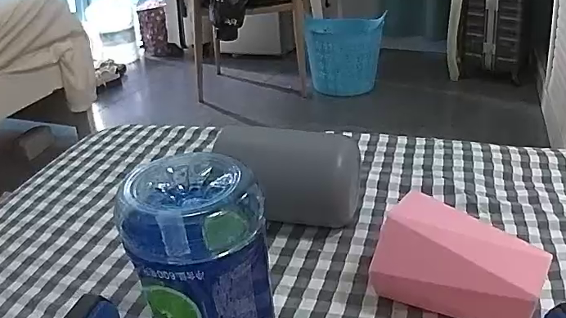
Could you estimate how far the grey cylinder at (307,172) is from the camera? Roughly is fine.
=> around 349 millimeters
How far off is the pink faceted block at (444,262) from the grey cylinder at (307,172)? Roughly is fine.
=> around 123 millimeters
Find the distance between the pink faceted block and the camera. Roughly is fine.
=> around 266 millimeters
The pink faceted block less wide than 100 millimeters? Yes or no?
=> yes
